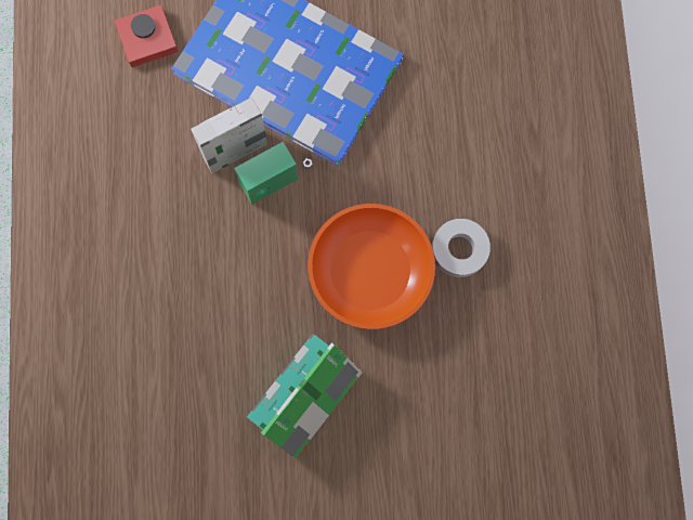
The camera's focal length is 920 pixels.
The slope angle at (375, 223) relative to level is 38°.
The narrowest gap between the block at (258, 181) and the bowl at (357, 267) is 7.0 centimetres.
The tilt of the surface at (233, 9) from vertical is 90°.
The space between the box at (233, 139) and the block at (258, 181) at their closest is 2.6 centimetres.
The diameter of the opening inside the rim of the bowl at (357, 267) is 13.8 centimetres.
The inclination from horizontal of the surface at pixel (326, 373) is 55°.
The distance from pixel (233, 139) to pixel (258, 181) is 5.6 centimetres.
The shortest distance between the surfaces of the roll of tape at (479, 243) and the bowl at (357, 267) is 0.8 centimetres.
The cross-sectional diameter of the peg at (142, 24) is 3.0 centimetres.
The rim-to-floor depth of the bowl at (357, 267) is 2.9 centimetres.
